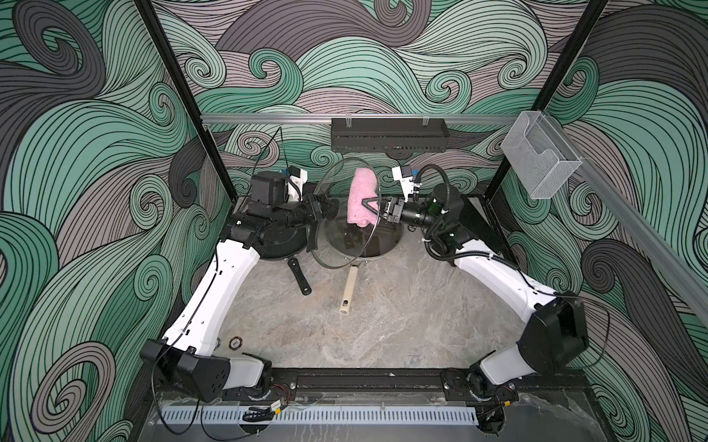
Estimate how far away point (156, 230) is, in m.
0.80
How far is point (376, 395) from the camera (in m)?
0.74
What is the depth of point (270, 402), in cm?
72.2
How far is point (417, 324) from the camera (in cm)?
86.5
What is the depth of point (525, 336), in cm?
45.7
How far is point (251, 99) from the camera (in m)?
0.94
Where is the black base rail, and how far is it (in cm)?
(451, 383), 73.8 cm
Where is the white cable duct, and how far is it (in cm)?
(336, 415), 71.1 cm
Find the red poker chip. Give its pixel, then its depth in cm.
(235, 343), 82.6 cm
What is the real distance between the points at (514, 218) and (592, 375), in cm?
55.8
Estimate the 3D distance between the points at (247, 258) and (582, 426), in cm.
93.8
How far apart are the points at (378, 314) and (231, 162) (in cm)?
85.9
